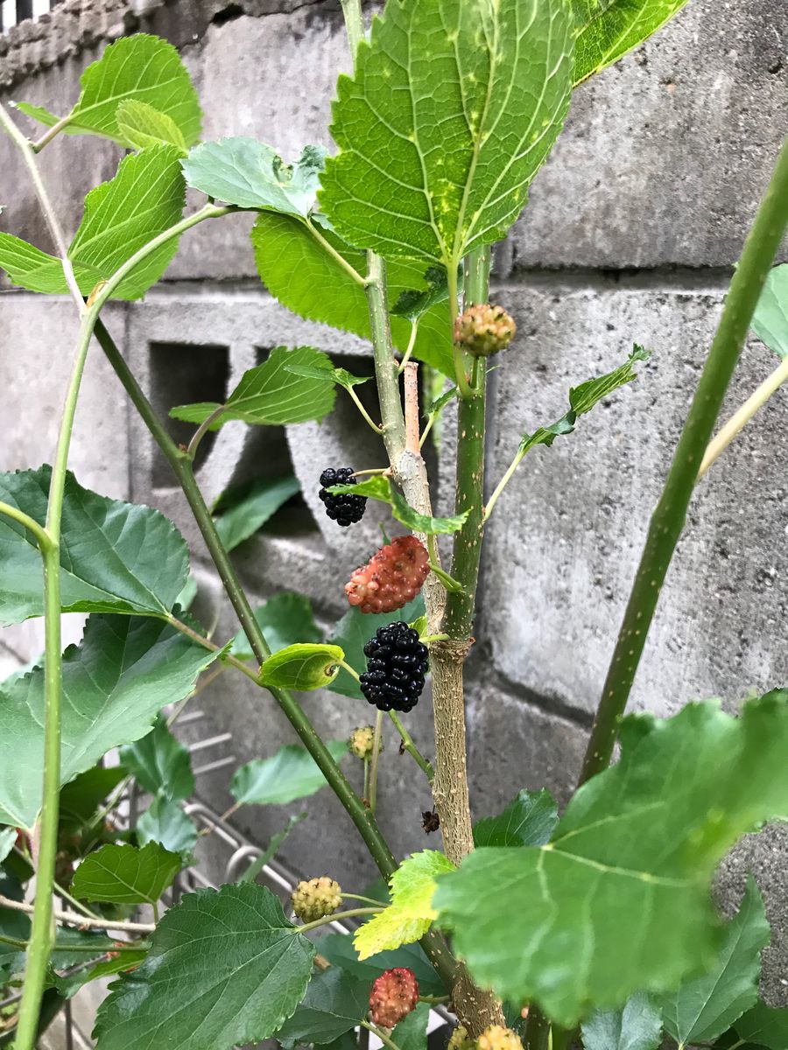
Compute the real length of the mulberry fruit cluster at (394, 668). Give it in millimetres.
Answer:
21 mm.
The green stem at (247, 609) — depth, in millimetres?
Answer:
341 mm.
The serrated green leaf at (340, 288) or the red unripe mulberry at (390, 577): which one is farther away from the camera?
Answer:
The serrated green leaf.
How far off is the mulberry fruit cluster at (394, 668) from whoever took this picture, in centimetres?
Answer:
28 cm.
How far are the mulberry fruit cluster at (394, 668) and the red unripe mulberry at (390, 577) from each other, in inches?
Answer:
1 in.
